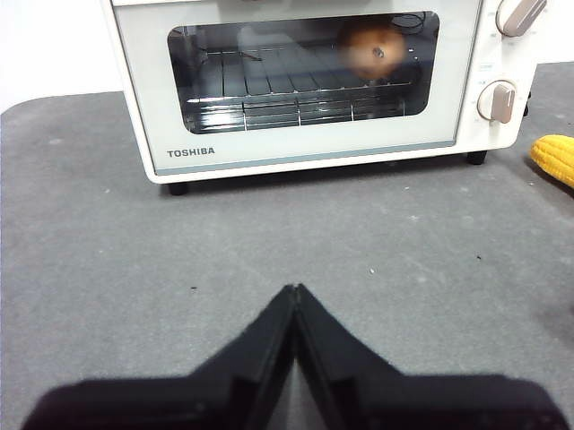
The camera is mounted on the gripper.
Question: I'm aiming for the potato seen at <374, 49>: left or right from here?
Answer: right

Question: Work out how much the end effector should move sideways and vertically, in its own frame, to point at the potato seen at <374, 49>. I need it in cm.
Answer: 6.7 cm to the right, 8.2 cm up

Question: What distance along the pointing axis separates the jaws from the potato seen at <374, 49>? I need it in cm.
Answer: 26.8 cm

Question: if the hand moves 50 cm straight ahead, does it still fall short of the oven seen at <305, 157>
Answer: no

